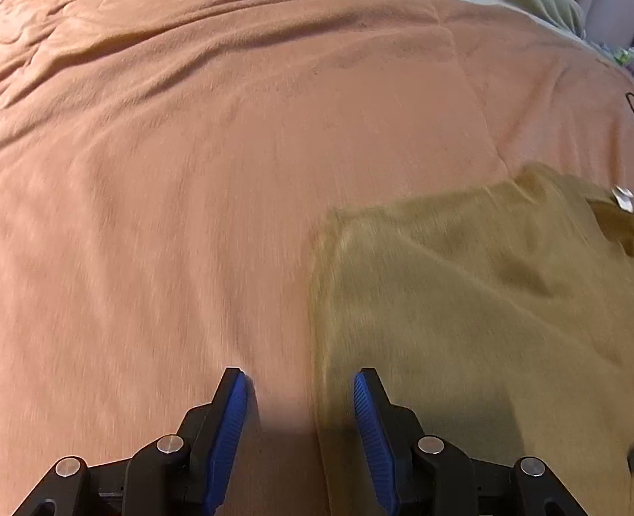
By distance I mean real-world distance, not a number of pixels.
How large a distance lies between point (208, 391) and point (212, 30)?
0.780 feet

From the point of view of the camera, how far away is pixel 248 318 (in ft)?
0.397

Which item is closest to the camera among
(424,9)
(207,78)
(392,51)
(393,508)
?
(393,508)

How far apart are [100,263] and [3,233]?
0.234ft

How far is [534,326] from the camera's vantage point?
0.129m

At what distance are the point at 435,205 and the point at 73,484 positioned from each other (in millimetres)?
167

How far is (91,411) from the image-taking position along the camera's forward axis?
9.4 centimetres

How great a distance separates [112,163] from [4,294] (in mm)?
84

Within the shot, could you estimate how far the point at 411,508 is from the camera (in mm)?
57

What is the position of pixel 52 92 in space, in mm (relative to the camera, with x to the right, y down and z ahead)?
(-183, -122, 177)

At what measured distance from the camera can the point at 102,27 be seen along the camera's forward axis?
0.213 meters

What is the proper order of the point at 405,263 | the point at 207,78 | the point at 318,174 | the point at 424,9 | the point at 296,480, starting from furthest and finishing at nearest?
the point at 424,9 > the point at 207,78 > the point at 318,174 > the point at 405,263 > the point at 296,480

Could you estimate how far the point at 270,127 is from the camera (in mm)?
173

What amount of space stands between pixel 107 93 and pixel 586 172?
33.7 centimetres

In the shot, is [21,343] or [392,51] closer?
[21,343]

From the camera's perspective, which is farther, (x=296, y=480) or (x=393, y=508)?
(x=296, y=480)

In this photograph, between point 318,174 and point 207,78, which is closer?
point 318,174

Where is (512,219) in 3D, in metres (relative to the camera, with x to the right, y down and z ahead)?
(0.100, -0.021, 0.161)

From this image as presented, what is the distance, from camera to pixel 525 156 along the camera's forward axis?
7.65 inches

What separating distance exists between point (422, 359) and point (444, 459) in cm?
5.3

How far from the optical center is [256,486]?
0.093 metres

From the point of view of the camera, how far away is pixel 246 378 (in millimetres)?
110

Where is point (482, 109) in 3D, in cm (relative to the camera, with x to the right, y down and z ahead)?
(11.4, -10.4, 21.0)
